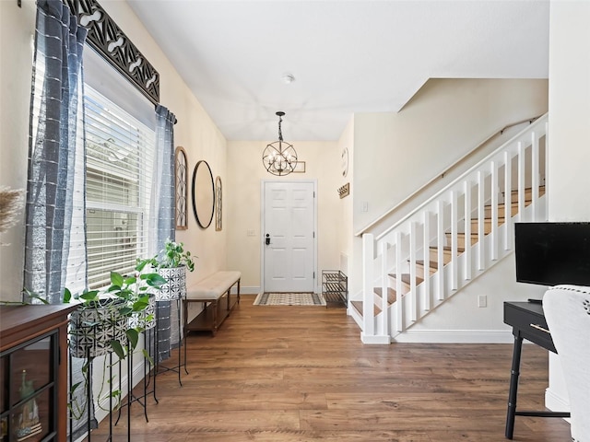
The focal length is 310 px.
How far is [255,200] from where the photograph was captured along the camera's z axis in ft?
17.4

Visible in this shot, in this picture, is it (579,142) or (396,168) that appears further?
(396,168)

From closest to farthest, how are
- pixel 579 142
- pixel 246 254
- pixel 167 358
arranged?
pixel 579 142
pixel 167 358
pixel 246 254

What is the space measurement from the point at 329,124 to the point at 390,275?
88.2 inches

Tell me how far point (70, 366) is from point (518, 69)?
3.98 meters

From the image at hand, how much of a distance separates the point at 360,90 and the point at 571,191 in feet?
6.89

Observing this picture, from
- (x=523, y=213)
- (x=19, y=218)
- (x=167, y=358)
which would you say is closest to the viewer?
(x=19, y=218)

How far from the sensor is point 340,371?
2.41 m

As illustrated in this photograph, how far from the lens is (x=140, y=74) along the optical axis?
2193 mm

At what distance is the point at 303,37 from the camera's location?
7.64 ft

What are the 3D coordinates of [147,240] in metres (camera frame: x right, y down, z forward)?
(-1.17, 0.16, 2.42)

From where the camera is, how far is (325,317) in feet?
12.7

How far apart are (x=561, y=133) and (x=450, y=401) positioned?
184 centimetres

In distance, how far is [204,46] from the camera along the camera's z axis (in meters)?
2.46

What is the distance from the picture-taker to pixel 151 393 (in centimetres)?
210

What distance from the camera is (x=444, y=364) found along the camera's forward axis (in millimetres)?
2566

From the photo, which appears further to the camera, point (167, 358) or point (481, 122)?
point (481, 122)

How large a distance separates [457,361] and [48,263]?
2949 millimetres

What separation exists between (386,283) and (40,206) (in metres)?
2.72

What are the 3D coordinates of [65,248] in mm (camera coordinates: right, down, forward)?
(-1022, 121, 1365)

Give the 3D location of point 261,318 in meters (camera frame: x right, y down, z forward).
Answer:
(-0.42, 1.21, 3.81)

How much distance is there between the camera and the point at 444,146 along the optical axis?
3838 mm

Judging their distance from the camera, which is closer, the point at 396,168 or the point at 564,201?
the point at 564,201
